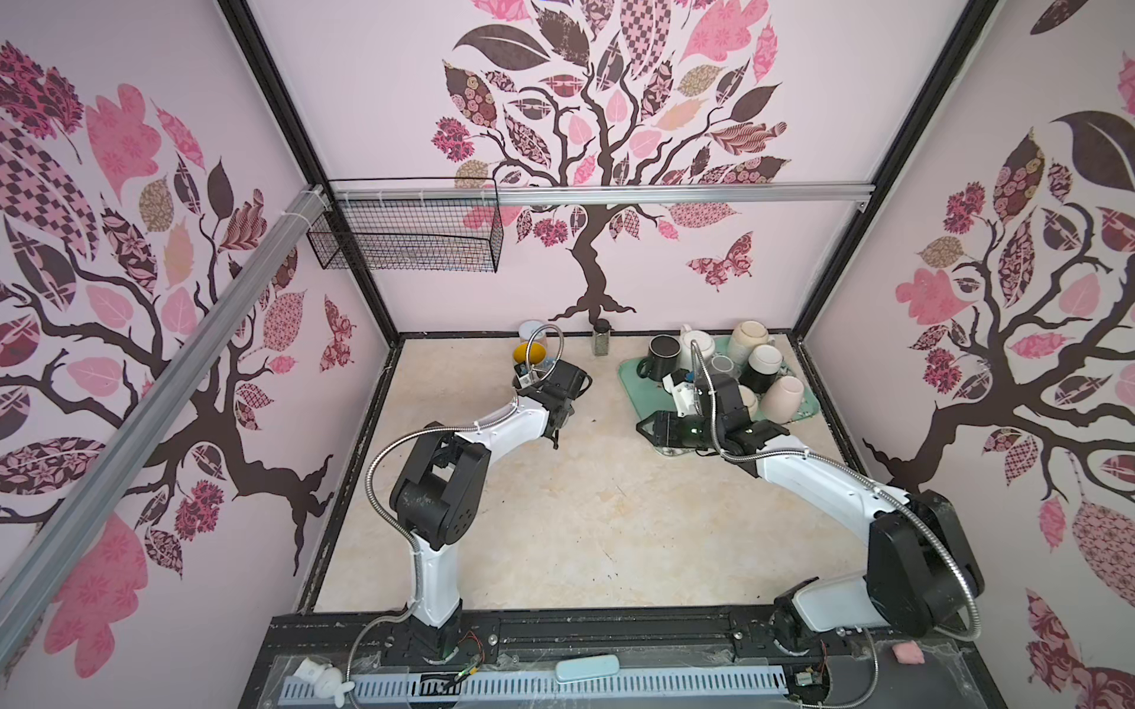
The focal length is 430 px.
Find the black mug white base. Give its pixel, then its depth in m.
(764, 363), 1.034 m
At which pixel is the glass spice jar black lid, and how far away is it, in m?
(602, 327), 1.129 m
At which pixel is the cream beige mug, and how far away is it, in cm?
(749, 334), 110.6 cm
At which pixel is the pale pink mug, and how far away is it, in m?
(785, 399), 0.988 m
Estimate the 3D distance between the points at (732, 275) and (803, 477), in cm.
74.4
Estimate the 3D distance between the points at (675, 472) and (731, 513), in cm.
13.9
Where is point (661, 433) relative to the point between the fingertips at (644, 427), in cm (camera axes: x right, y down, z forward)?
1.8, 0.1, -8.7
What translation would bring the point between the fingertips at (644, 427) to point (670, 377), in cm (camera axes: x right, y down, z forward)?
4.1, -10.2, -5.2
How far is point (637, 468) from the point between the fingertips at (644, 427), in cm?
14.7
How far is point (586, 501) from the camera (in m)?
0.918
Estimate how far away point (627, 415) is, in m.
1.058
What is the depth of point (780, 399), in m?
0.997
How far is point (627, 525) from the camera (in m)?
0.885
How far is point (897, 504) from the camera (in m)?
0.463
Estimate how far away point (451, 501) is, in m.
0.505
